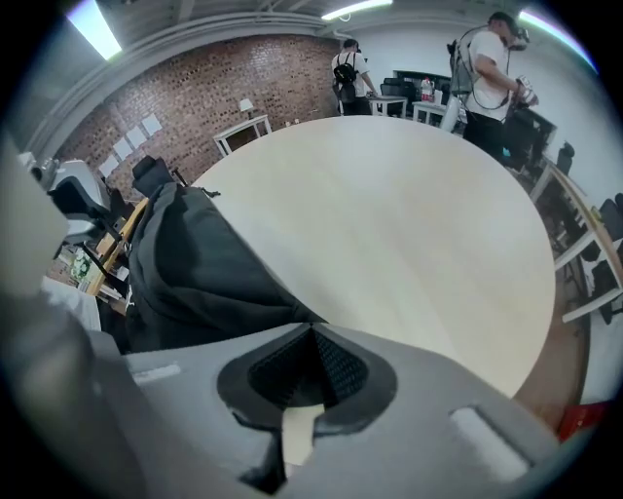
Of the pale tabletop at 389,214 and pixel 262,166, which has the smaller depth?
The pale tabletop at 389,214, by the look of it.
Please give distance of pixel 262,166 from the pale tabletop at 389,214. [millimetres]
It comes to 346 millimetres.
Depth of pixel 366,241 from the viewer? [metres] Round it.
Somewhere near 0.18 metres.
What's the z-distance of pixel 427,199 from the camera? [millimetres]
About 194 millimetres.
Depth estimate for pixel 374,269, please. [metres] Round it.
Depth: 0.15 metres.
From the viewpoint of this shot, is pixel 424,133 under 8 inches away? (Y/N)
N
